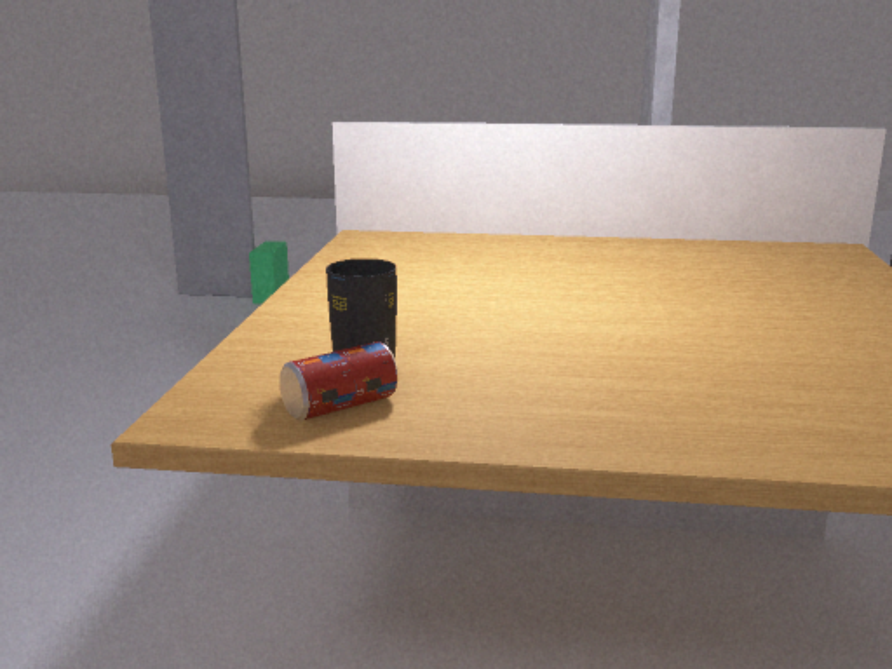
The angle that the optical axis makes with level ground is 19 deg.
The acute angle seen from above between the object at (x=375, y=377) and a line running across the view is 35 deg.
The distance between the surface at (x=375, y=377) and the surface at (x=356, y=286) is 0.11 m.
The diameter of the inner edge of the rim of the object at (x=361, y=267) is 0.08 m.
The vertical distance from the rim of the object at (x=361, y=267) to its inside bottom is 0.13 m.
